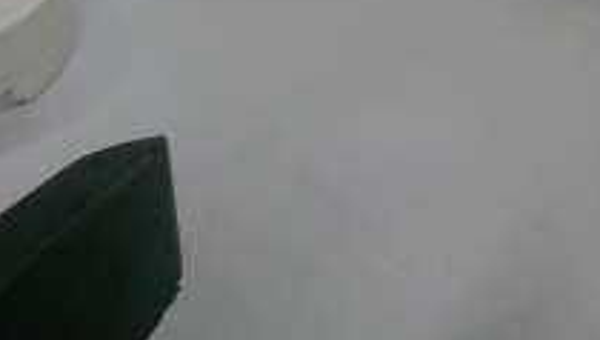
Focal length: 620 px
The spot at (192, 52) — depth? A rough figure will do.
23 cm
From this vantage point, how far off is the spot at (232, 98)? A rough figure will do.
22 cm
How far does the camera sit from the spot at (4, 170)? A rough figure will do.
19 cm
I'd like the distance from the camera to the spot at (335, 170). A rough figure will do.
20 cm
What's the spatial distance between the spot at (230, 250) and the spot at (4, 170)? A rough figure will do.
7 cm
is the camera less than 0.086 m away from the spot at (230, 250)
no
